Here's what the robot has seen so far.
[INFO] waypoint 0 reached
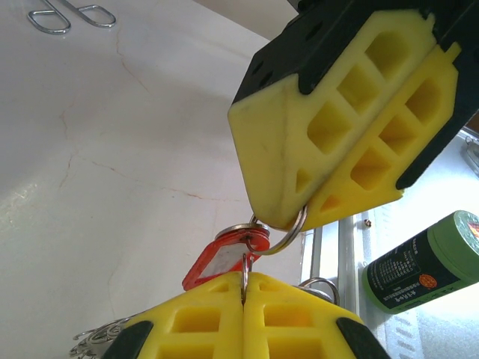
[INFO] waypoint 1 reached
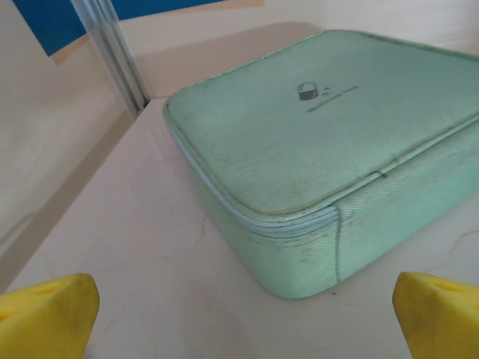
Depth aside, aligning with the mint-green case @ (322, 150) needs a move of 5.3 centimeters to the right and 0.3 centimeters up.
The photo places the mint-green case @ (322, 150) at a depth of 20.0 centimeters.
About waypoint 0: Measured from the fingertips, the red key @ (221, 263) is 1.6 centimeters away.
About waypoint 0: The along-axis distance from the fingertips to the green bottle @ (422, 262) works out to 10.7 centimeters.
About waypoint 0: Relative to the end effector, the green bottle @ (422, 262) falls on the right.
